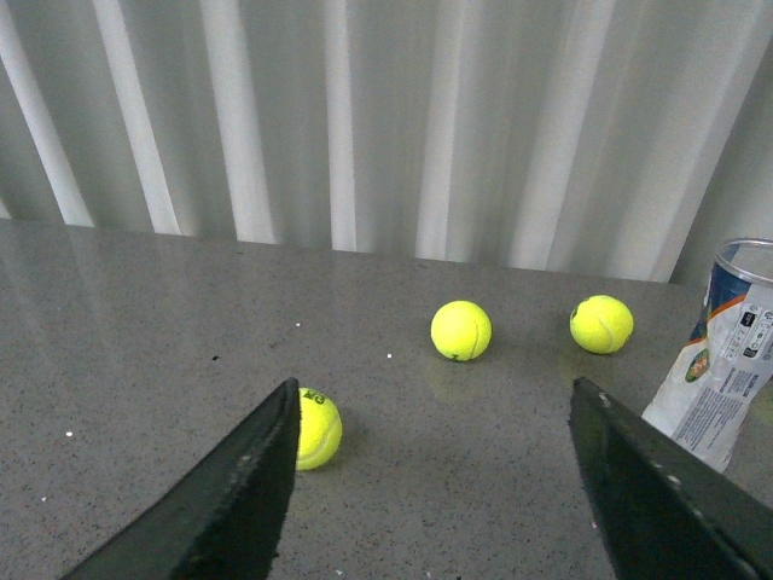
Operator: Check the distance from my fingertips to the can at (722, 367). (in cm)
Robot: approximately 34.6 centimeters
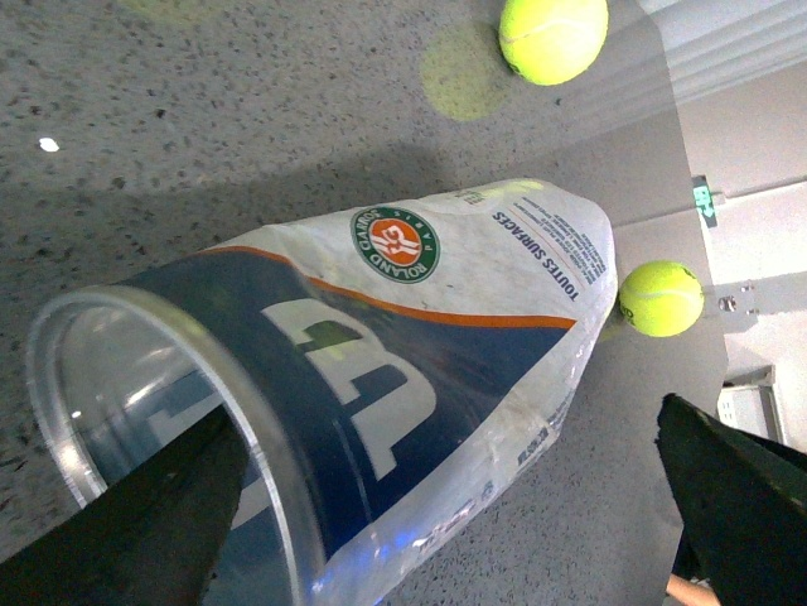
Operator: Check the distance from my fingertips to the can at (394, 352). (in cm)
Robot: approximately 1.9 centimeters
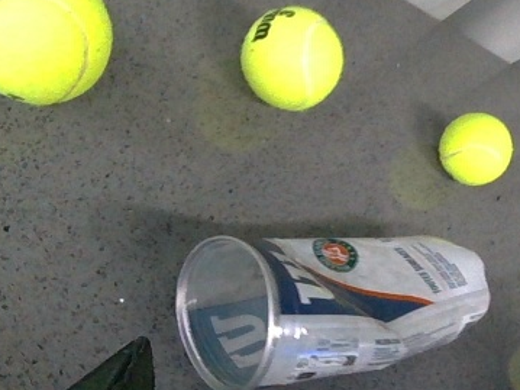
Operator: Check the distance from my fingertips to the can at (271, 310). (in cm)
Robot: approximately 16.1 centimeters
